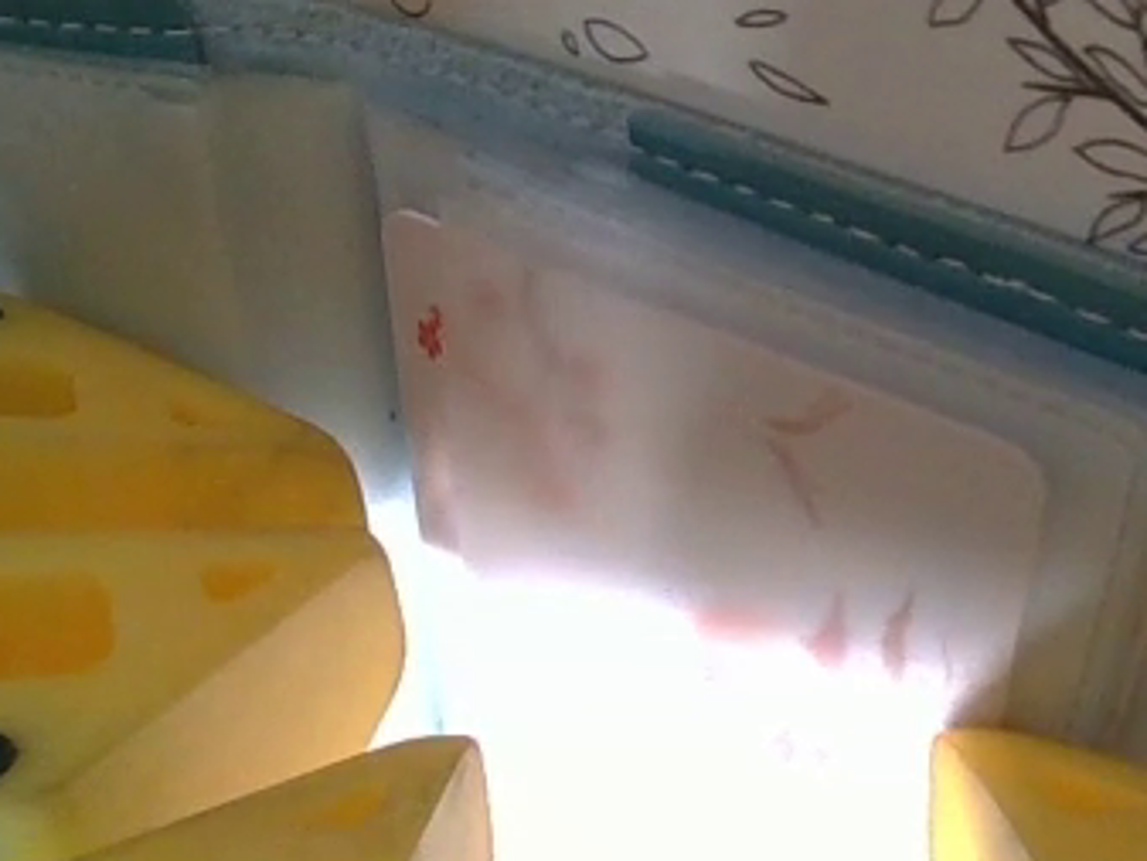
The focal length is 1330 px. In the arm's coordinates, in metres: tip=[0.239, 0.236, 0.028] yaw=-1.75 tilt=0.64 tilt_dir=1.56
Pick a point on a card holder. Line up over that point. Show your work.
Card holder: pixel (141, 158)
Spot straight below the gripper: (824, 665)
Offset right in the picture ≈ -0.069 m
Offset up in the picture ≈ 0.028 m
Picture right, in the arm's axes = (cos(yaw), sin(yaw)) = (cos(-1.75), sin(-1.75)) = (-0.178, -0.984)
Picture up, in the arm's axes = (-sin(yaw), cos(yaw)) = (0.984, -0.178)
Move = offset right · picture right + offset up · picture up = -0.069 · (-0.178, -0.984) + 0.028 · (0.984, -0.178) = (0.040, 0.063) m
Target = tip + move = (0.239, 0.236) + (0.040, 0.063) = (0.279, 0.299) m
Length of the move = √(0.040² + 0.063²) = 0.075 m
Lined up to begin with (within 0.02 m)? 0.075 ≥ 0.02, so no
